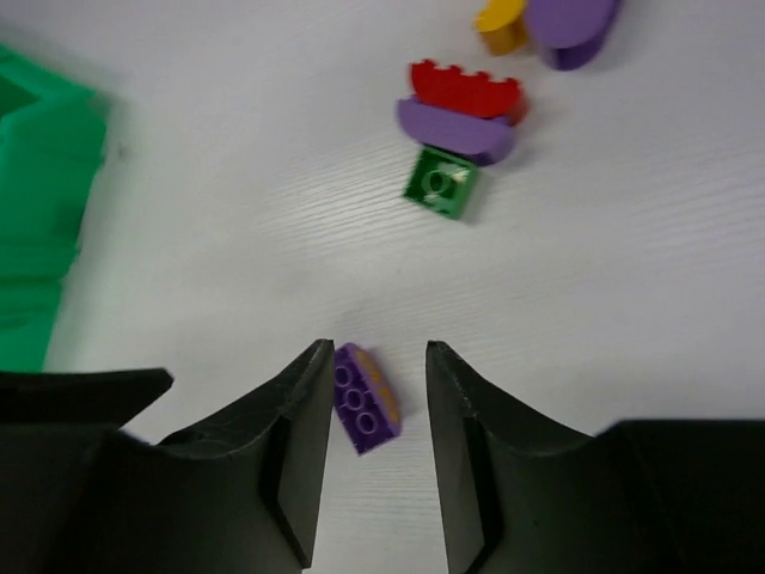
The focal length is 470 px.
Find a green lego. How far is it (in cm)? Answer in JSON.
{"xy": [442, 182], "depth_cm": 26.3}
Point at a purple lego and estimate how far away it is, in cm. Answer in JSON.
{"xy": [367, 409], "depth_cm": 28.3}
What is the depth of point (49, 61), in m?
0.437
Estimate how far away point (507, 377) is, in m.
0.267
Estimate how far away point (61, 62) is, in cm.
43.0
